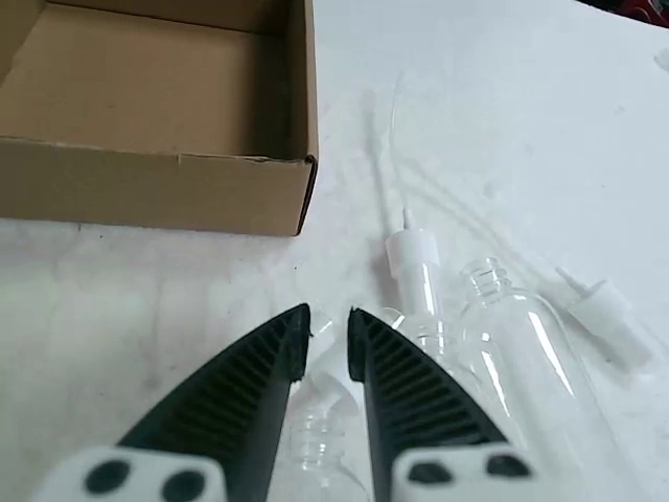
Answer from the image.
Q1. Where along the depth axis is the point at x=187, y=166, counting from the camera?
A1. ~16.8 cm

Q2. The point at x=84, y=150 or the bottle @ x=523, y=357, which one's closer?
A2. the point at x=84, y=150

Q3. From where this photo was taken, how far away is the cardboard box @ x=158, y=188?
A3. ~17.9 cm

